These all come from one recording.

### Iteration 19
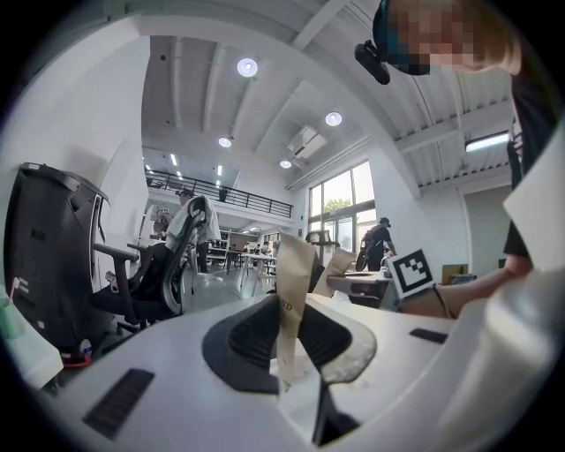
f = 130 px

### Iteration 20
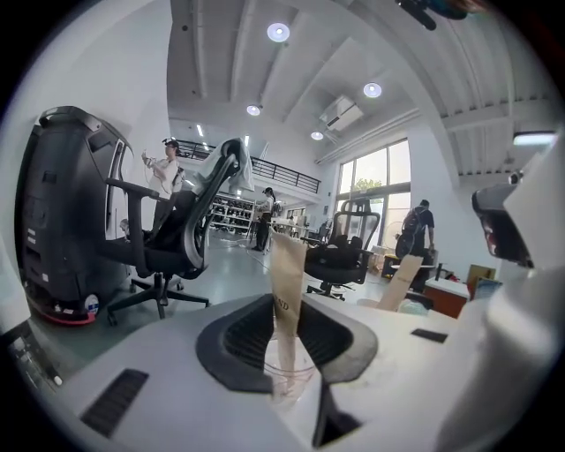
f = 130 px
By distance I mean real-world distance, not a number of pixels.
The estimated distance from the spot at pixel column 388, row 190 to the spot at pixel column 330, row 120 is three hundred five centimetres.
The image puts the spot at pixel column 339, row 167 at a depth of five hundred forty centimetres.
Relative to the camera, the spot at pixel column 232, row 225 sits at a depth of five hundred forty centimetres.
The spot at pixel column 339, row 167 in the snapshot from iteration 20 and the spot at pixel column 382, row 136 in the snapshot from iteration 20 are two hundred twenty centimetres apart.
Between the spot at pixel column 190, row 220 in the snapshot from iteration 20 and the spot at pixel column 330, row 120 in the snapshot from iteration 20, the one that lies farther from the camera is the spot at pixel column 330, row 120 in the snapshot from iteration 20.
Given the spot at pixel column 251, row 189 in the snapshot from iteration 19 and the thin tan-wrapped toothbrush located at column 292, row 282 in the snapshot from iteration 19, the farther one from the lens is the spot at pixel column 251, row 189 in the snapshot from iteration 19.
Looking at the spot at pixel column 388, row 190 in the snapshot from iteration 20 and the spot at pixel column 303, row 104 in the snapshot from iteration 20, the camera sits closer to the spot at pixel column 388, row 190 in the snapshot from iteration 20.
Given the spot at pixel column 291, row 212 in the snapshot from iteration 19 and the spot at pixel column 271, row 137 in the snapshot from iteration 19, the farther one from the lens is the spot at pixel column 291, row 212 in the snapshot from iteration 19.
